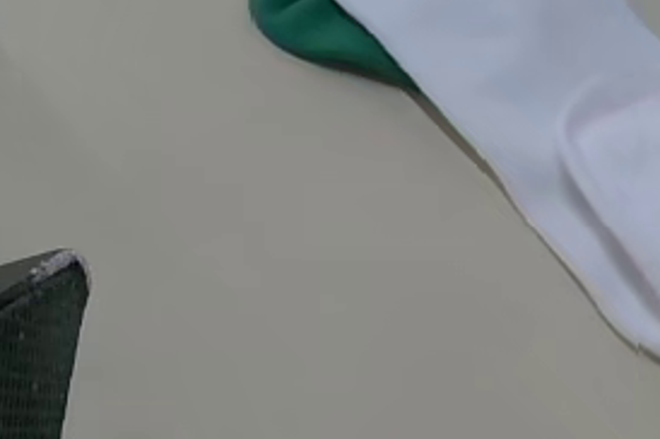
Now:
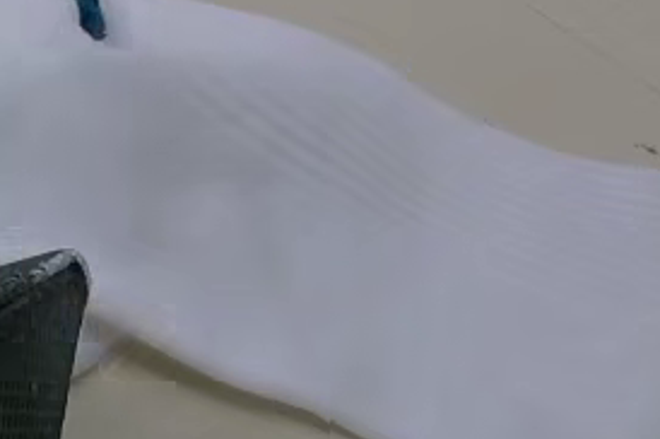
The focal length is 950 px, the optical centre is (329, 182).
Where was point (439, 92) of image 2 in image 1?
out of view
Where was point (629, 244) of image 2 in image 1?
out of view
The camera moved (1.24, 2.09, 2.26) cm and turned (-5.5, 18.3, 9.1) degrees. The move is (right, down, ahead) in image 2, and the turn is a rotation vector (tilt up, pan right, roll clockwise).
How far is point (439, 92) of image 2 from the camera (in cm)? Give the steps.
In image 1: out of view, so can't triangulate
Depth ≈ 21.1 cm
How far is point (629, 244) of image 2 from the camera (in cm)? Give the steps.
In image 1: out of view, so can't triangulate
Depth ≈ 19.6 cm
